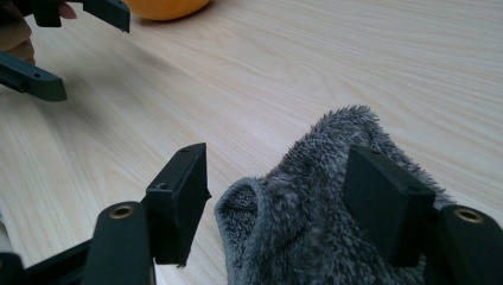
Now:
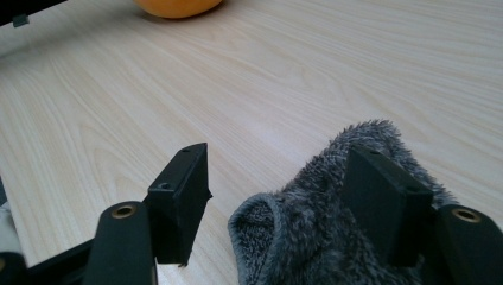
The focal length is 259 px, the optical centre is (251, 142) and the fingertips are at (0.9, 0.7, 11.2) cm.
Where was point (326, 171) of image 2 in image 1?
[308, 155]
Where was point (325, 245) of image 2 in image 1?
[308, 226]
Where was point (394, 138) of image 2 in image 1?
[372, 122]
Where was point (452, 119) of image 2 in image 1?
[429, 105]
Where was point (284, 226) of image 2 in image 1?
[267, 207]
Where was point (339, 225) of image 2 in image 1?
[320, 203]
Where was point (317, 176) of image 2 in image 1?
[299, 160]
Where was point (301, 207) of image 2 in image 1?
[285, 190]
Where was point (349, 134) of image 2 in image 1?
[328, 119]
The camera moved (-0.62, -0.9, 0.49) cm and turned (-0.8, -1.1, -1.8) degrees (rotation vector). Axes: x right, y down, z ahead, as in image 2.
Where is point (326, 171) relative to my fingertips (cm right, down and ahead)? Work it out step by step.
Same point in image 1: (308, 155)
Lens distortion: small
Without the rotation = (308, 155) rotated by (0.8, 1.1, 1.8) degrees = (313, 153)
Parallax in y = 153 - 171 = -18 px
Pixels from centre = 153 - 142 = 11 px
Depth = (focal length * move down - pixels from centre * move ahead) / parallax = (259 * (-0.9) - 11 * 0.49) / (-18) = (-233.1 - 5.39) / (-18) = -238.49 / (-18) = 13.2 cm
Right of the camera = (x - centre x) * depth / focal length = (326 - 251) * 13.2 / 259 = 3.8 cm
Down from the camera = (y - centre y) * depth / focal length = (171 - 142) * 13.2 / 259 = 1.5 cm
From the fingertips = (right, down, depth) - fingertips = (3.8, 1.5, 13.2) - (0.9, 0.7, 11.2) = (2.9, 0.8, 2.0) cm
Is that point where the fingertips would close? no
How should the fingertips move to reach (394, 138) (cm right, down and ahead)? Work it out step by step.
Same point in image 1: (372, 122)
Lens distortion: small
Without the rotation = (372, 122) rotated by (0.8, 1.1, 1.8) degrees = (379, 122)
Parallax in y = 122 - 138 = -16 px
Pixels from centre = 122 - 142 = -20 px
Depth = (focal length * move down - pixels from centre * move ahead) / parallax = (259 * (-0.9) - (-20) * 0.49) / (-16) = (-233.1 - (-9.8)) / (-16) = -223.3 / (-16) = 14.0 cm
Right of the camera = (x - centre x) * depth / focal length = (394 - 251) * 14.0 / 259 = 7.7 cm
Down from the camera = (y - centre y) * depth / focal length = (138 - 142) * 14.0 / 259 = -0.2 cm
From the fingertips = (right, down, depth) - fingertips = (7.7, -0.2, 14.0) - (0.9, 0.7, 11.2) = (6.8, -0.9, 2.8) cm
Is that point where the fingertips would close? no
